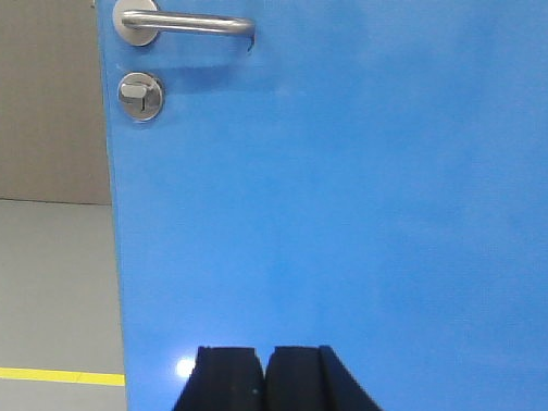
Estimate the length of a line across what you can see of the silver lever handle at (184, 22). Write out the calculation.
Real size ~ 15.0 cm
Edges: (114, 22), (253, 22)
Size in pixels = 253 - 114 = 139 px
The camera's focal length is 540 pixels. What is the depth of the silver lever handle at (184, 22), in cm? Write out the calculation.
Distance from the camera = focal length * real size / size in pixels = 540 * 15.0 / 139 = 58.3 cm
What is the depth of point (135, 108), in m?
0.598
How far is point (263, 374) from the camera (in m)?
0.103
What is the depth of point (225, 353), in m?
0.116
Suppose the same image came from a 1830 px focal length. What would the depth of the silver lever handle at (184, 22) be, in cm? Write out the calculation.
Distance from the camera = focal length * real size / size in pixels = 1830 * 15.0 / 139 = 197.5 cm
